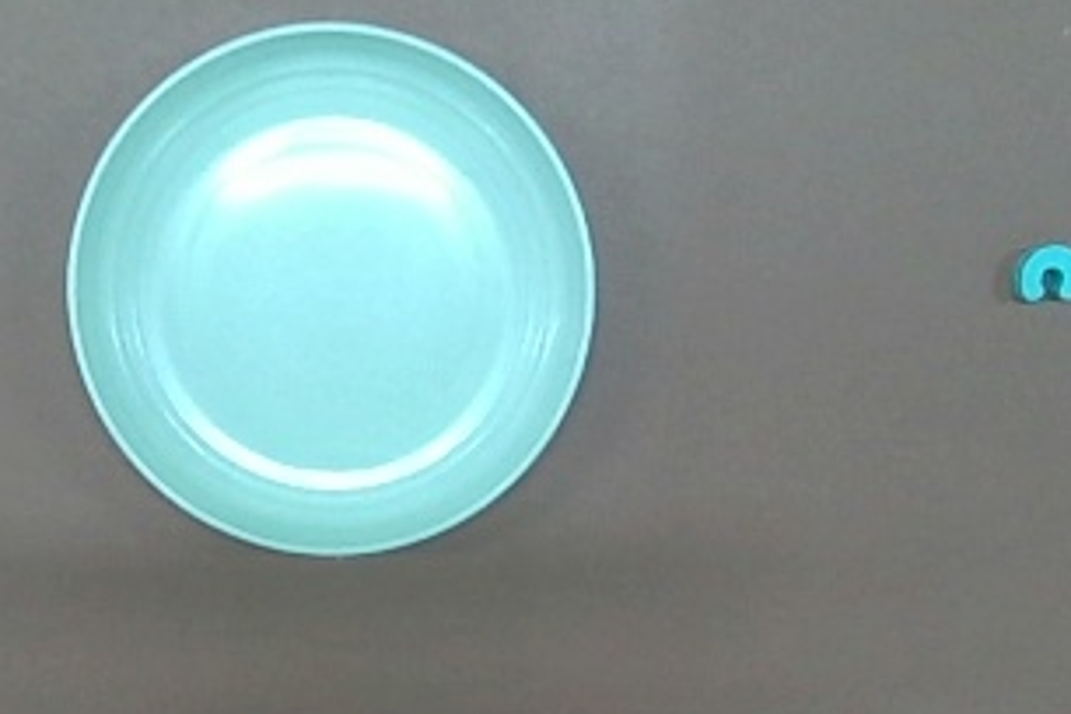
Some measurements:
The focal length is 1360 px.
Q1. Is the green plate small enough across to fit a 300 millimeters opening? (Y/N)
A1. Y.

